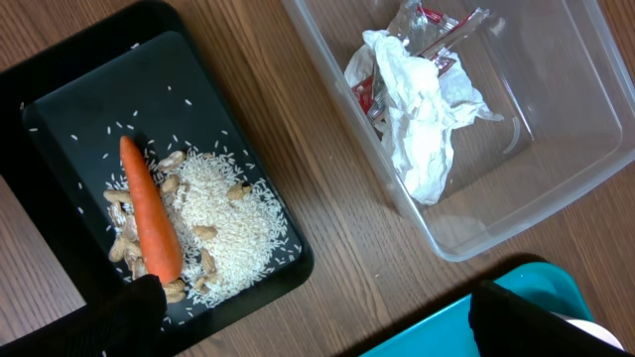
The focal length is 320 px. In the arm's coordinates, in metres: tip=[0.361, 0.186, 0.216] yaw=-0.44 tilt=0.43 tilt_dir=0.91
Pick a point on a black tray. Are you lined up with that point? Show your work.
Black tray: at (77, 89)
Where the gripper would land: (295, 204)
Error right in the picture ≈ -0.199 m
Error up in the picture ≈ 0.105 m
Picture right, in the arm's axes = (cos(yaw), sin(yaw)) = (cos(-0.44), sin(-0.44)) = (0.905, -0.426)
Picture up, in the arm's axes = (-sin(yaw), cos(yaw)) = (0.426, 0.905)
Move = error right × picture right + error up × picture up = -0.199 × (0.905, -0.426) + 0.105 × (0.426, 0.905) = (-0.135, 0.180) m
Goal = tip + move = (0.361, 0.186) + (-0.135, 0.180) = (0.226, 0.366) m
Distance to move = √((-0.135)² + 0.180²) = 0.225 m
Lined up (within 0.02 m)? 0.225 ≥ 0.02, so no
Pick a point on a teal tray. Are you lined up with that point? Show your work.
Teal tray: at (541, 283)
Where the gripper would land: (295, 204)
Error right in the picture ≈ 0.256 m
Error up in the picture ≈ -0.082 m
Picture right, in the arm's axes = (cos(yaw), sin(yaw)) = (cos(-0.44), sin(-0.44)) = (0.905, -0.426)
Picture up, in the arm's axes = (-sin(yaw), cos(yaw)) = (0.426, 0.905)
Move = error right × picture right + error up × picture up = 0.256 × (0.905, -0.426) + (-0.082) × (0.426, 0.905) = (0.197, -0.183) m
Goal = tip + move = (0.361, 0.186) + (0.197, -0.183) = (0.558, 0.003) m
Distance to move = √(0.197² + (-0.183)²) = 0.269 m
Lined up (within 0.02 m)? 0.269 ≥ 0.02, so no
